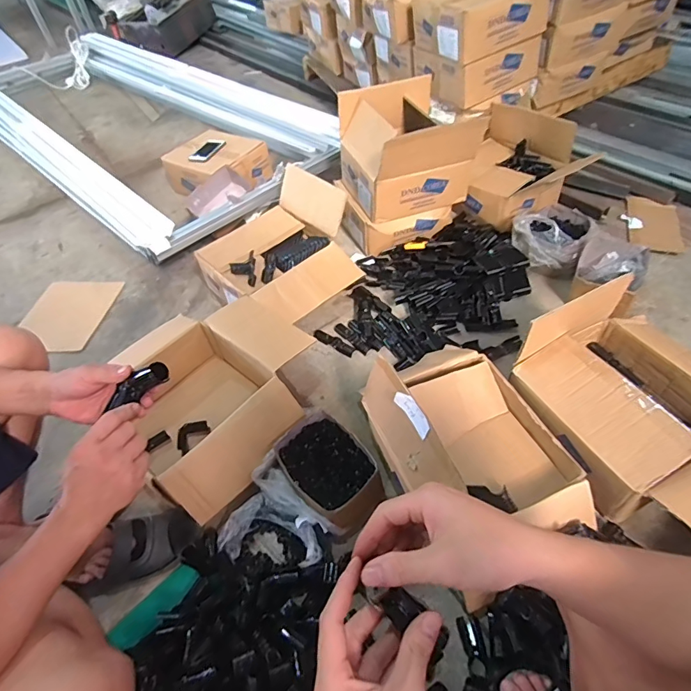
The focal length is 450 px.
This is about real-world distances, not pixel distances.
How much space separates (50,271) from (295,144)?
0.989 metres

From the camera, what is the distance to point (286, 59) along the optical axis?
2.440 metres

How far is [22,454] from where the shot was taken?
73.5cm

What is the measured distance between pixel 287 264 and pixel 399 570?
1.019m

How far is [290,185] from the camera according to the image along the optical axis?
4.379 ft

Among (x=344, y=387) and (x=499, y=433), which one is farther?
(x=344, y=387)

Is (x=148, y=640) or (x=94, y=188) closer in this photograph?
(x=148, y=640)

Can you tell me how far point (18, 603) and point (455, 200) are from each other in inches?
52.28

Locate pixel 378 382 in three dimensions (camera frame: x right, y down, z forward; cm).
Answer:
(6.2, 7.0, 83.8)

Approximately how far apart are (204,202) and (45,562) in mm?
1211

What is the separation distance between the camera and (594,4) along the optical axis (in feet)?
4.473

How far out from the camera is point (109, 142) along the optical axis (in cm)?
211.0

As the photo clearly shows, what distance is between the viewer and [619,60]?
166.8 centimetres

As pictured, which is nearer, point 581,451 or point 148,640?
point 148,640

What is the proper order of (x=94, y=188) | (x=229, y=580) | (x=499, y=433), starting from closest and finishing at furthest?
(x=229, y=580) → (x=499, y=433) → (x=94, y=188)

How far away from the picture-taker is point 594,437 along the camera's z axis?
0.786m

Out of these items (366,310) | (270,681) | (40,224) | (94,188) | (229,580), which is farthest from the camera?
(40,224)

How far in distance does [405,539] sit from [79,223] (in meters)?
1.750

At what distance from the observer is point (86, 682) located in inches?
18.55

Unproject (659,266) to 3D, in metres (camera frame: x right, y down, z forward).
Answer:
(0.871, -0.219, 1.239)

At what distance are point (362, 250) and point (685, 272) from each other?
2.973 feet

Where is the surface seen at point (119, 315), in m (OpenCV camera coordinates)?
(-0.673, -0.088, 1.326)

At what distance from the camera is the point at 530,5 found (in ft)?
4.120
